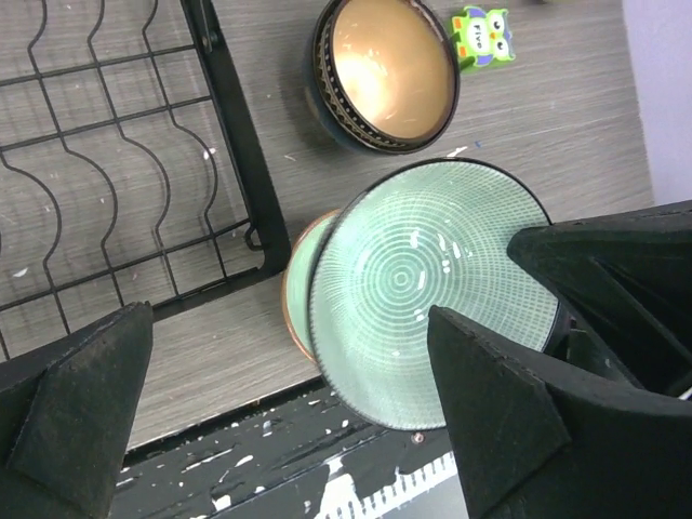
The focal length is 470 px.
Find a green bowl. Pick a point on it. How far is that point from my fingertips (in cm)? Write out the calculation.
Where the fingertips would meet: pixel (288, 318), depth ≈ 14.9 cm
Green bowl: pixel (291, 291), depth ≈ 30.7 cm
Forward = object depth - fingertip depth = 30.7 - 14.9 = 15.8 cm
Right of the fingertips ≈ -0.1 cm
Down from the fingertips ≈ 0.1 cm
Distance = sqrt(forward^2 + right^2 + down^2) = sqrt(15.8^2 + (-0.1)^2 + 0.1^2) = 15.8 cm
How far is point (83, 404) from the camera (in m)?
0.10
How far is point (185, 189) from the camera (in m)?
0.34
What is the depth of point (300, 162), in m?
0.38
